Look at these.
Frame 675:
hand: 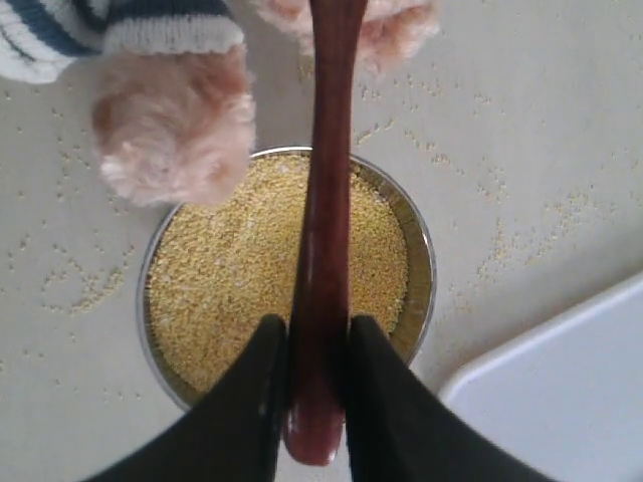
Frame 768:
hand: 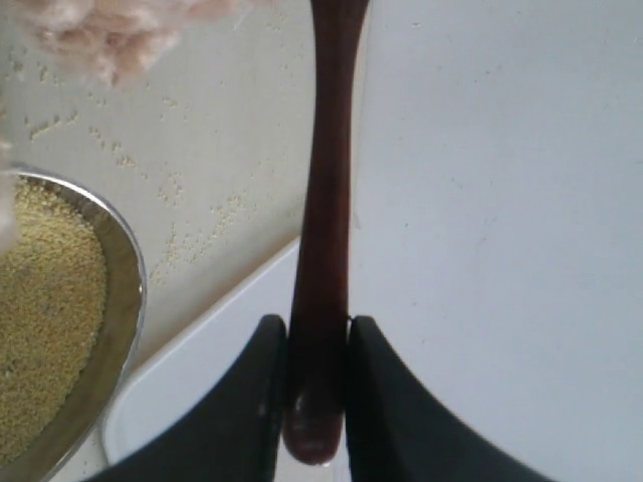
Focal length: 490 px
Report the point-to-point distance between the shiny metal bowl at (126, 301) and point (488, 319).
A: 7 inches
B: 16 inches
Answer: B: 16 inches
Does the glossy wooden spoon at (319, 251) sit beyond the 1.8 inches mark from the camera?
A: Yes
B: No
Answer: A: Yes
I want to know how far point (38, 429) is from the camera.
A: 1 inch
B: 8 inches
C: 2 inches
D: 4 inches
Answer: B: 8 inches
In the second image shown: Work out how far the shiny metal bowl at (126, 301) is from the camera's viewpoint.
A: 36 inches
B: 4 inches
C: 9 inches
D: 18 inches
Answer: C: 9 inches
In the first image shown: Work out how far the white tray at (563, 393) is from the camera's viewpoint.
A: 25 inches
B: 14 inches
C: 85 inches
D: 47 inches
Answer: B: 14 inches
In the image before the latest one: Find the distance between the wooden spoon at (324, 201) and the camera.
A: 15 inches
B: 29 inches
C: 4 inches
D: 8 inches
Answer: C: 4 inches
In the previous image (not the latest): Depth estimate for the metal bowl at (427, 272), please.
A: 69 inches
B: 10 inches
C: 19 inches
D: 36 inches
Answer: B: 10 inches
